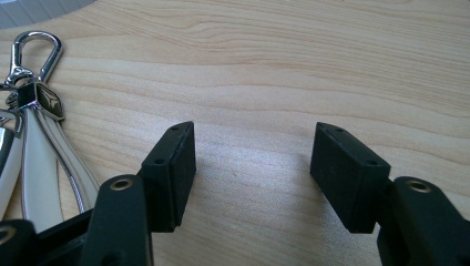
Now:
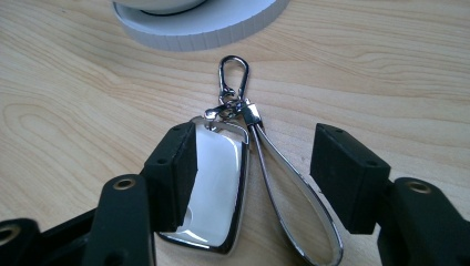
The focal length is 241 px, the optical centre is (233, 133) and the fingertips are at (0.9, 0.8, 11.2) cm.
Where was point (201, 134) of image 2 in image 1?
out of view
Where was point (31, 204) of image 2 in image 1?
out of view
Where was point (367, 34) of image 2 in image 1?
[203, 5]
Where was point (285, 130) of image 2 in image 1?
[93, 112]
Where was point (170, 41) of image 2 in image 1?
out of view
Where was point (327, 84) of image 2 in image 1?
[150, 58]
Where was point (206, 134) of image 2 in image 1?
out of view
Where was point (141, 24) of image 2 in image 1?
out of view
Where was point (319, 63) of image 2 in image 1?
[147, 36]
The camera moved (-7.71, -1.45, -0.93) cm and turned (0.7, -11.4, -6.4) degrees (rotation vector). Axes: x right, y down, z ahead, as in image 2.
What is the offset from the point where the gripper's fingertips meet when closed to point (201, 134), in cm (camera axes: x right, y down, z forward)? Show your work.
In image 1: out of view, so can't triangulate
Estimated depth: about 13.5 cm
Right of the camera = (x - centre x) * depth / focal length = (201 - 233) * 13.5 / 241 = -1.8 cm
Down from the camera = (y - centre y) * depth / focal length = (134 - 133) * 13.5 / 241 = 0.1 cm
Offset = (right, down, depth) - fingertips = (-1.8, 0.1, 13.5) - (0.9, 0.8, 11.2) = (-2.7, -0.7, 2.3) cm
Would closing now pinch that exact spot? no
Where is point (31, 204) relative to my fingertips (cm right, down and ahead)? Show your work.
In image 1: out of view, so can't triangulate
Estimated depth: about 14.0 cm
Right of the camera: about -11.9 cm
Down from the camera: about 4.2 cm
Offset = (right, down, depth) - fingertips = (-11.9, 4.2, 14.0) - (0.9, 0.8, 11.2) = (-12.8, 3.4, 2.8) cm
Would closing now pinch that exact spot? no
